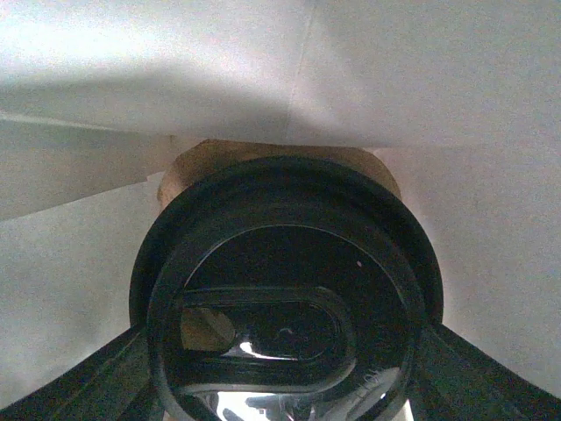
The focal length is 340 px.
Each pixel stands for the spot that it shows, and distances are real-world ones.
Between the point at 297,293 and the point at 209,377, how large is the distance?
3.1cm

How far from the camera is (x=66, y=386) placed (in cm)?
6.0

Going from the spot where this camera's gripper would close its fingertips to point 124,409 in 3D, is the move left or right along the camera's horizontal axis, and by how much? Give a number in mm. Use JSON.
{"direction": "left", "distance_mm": 38}

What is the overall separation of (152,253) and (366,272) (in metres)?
0.056

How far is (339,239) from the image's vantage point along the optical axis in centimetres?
8.1

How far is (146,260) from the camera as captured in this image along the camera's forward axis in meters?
0.093

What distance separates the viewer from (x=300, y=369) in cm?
8.6

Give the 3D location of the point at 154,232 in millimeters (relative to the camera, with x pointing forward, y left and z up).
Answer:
(91, 32, -6)

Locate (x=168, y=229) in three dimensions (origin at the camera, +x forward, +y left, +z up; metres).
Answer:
(0.091, 0.029, -0.005)

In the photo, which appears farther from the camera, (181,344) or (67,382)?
(181,344)

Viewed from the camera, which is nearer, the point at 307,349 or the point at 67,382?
the point at 67,382

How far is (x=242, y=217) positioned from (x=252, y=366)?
39 millimetres

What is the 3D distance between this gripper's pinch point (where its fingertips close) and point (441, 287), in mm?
45

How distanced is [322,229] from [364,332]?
0.028 m

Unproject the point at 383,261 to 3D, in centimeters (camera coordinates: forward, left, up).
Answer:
(8.2, -2.5, -1.2)

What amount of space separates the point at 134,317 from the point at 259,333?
0.119 feet

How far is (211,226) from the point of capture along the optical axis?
0.078 metres

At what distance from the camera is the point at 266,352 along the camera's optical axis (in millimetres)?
86

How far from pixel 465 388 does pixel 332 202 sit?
1.88 inches

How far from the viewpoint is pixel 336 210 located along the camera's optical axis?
8.0 cm

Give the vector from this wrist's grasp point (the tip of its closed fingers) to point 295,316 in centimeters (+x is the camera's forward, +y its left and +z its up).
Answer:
(-1.1, -0.2, 0.8)

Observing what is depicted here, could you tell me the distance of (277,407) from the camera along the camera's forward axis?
0.284 ft

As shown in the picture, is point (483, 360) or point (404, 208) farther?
point (404, 208)

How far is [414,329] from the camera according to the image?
0.085 metres
